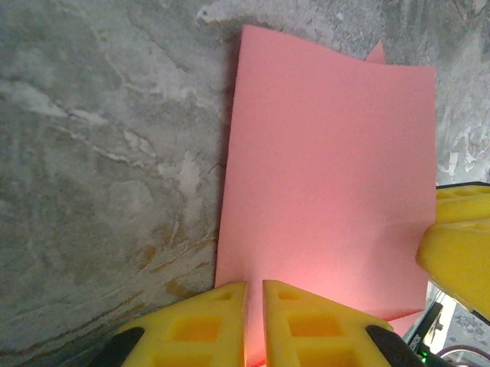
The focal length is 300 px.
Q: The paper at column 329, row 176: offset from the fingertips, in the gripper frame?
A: 2.6 centimeters to the right; 2.9 centimeters up; 2.6 centimeters forward
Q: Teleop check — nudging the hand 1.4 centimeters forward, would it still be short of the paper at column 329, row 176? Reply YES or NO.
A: YES
